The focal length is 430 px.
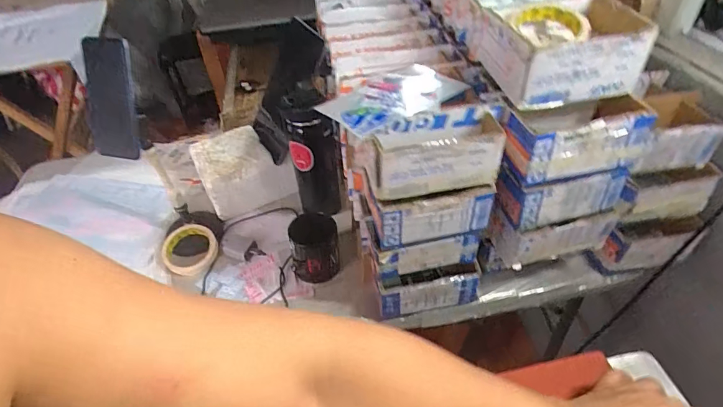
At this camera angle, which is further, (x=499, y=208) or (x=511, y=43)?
(x=499, y=208)

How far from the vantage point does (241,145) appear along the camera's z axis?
881 mm

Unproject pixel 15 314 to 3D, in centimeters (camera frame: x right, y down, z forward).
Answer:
(-14.1, 4.5, 17.5)

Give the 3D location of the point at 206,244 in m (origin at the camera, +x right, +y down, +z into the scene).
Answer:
(-0.295, 0.078, 0.815)

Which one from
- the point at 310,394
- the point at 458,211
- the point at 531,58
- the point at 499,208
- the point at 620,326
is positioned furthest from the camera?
the point at 620,326

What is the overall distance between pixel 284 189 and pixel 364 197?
0.271 meters

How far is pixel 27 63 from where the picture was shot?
1.705m

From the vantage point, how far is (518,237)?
0.594m

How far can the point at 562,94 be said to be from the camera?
1.670 ft

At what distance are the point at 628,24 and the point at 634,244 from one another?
1.084 feet

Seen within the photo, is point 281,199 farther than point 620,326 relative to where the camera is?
Yes

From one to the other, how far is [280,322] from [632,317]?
68.1 centimetres

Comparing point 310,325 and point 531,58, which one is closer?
point 310,325

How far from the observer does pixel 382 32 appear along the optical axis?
0.726 m

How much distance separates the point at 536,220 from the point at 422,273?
0.680 feet

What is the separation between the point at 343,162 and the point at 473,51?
307 millimetres

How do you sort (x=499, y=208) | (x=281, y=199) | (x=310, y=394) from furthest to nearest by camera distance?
1. (x=281, y=199)
2. (x=499, y=208)
3. (x=310, y=394)

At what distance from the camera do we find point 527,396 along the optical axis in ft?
1.098

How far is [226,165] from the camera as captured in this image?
83.2 cm

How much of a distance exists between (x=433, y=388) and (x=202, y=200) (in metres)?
0.778

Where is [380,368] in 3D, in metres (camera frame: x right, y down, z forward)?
(0.013, 0.110, 0.286)

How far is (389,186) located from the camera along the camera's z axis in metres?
0.498

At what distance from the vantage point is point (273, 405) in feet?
0.842
